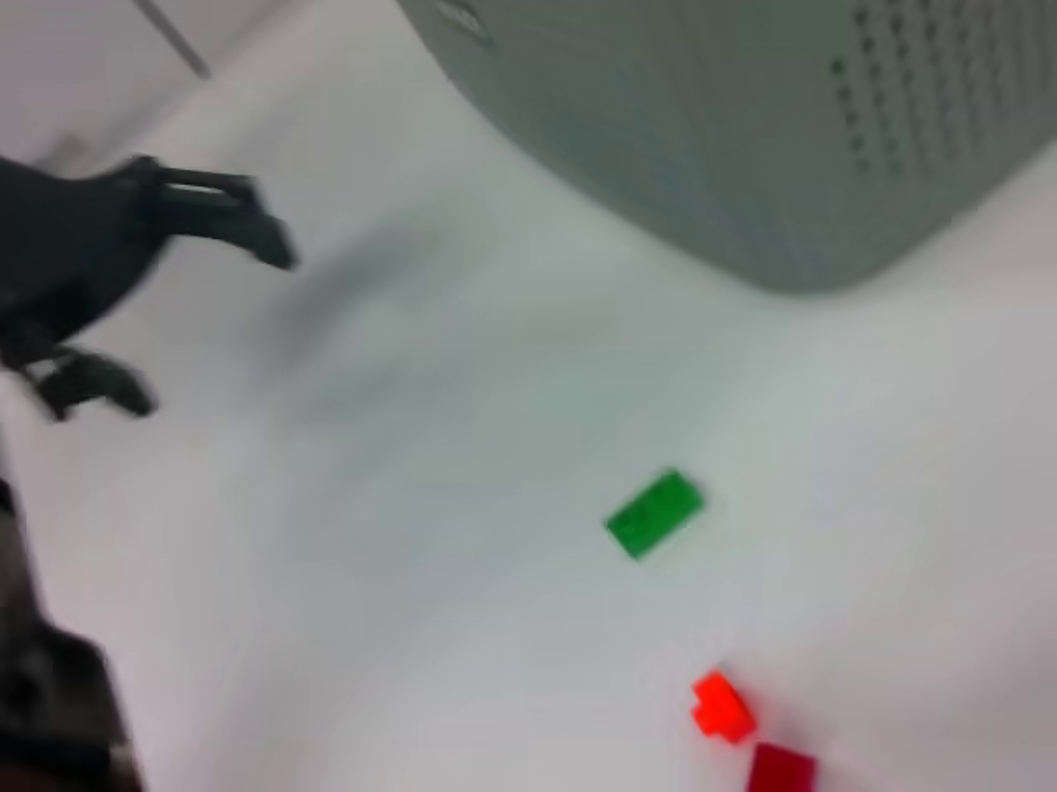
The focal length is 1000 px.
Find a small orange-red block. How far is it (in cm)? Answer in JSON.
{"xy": [722, 707], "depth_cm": 30.1}
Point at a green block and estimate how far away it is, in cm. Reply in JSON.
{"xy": [656, 512], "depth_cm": 35.5}
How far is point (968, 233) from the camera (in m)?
0.362
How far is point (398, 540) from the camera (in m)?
0.409
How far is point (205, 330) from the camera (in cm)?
56.0
